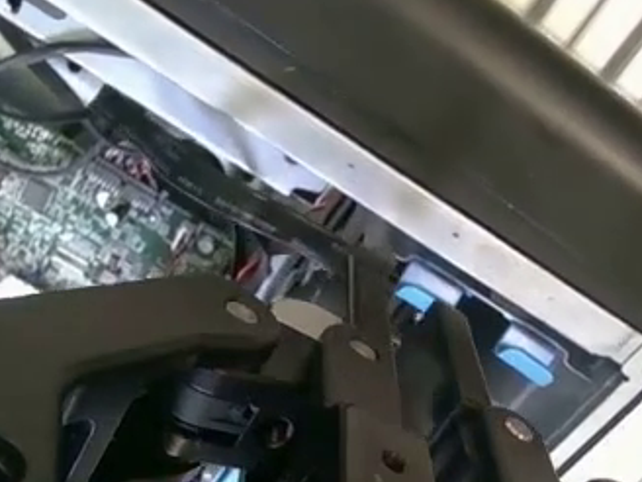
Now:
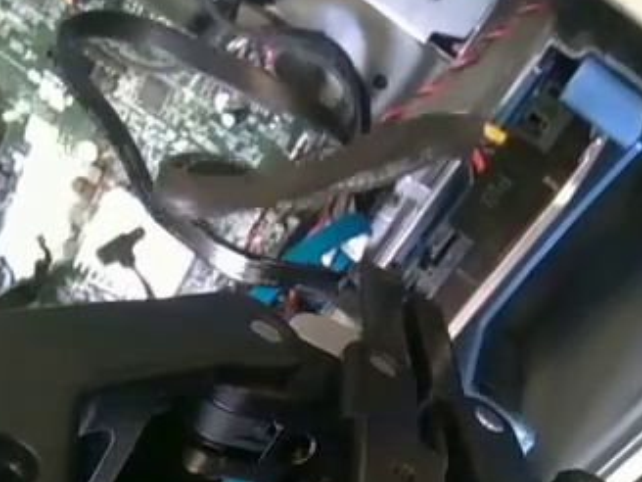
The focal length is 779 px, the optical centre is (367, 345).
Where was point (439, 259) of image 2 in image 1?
hidden
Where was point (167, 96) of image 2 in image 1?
[50, 195]
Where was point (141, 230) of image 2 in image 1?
hidden
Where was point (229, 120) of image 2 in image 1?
[112, 217]
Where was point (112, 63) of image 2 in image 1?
out of view
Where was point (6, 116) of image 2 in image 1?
out of view
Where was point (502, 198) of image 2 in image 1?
hidden
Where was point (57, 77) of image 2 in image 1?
out of view
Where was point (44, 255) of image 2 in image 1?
out of view
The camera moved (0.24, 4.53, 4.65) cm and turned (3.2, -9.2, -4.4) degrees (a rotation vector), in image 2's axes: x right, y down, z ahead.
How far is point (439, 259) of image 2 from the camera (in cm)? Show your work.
In image 1: hidden, so can't triangulate
Depth by eye ≈ 17.3 cm
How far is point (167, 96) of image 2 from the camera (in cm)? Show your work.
In image 1: (50, 195)
Lens distortion: small
Corrected for the turn = (50, 195) rotated by (-3.2, 9.2, 4.4) degrees = (200, 228)
Disparity in y = 228 − 96 = 132 px
Pixels from centre = 228 − 345 = -117 px
Depth = (focal length × move down − pixels from centre × move ahead) ÷ disparity = (779 × 4.53 − (-117) × 4.65) ÷ 132 = (3528.87 − (-544.05)) ÷ 132 = 4072.92 ÷ 132 = 30.9 cm
